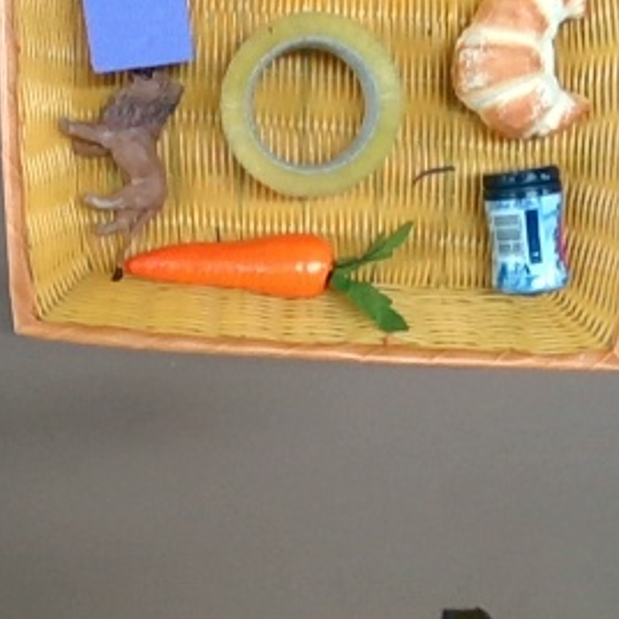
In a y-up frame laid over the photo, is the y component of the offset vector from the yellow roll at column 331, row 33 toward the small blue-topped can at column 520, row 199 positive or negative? negative
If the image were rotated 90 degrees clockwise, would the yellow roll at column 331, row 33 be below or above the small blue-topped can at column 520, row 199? above
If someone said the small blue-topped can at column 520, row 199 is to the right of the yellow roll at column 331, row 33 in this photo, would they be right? yes
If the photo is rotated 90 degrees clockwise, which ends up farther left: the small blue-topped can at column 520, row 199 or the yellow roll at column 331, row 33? the small blue-topped can
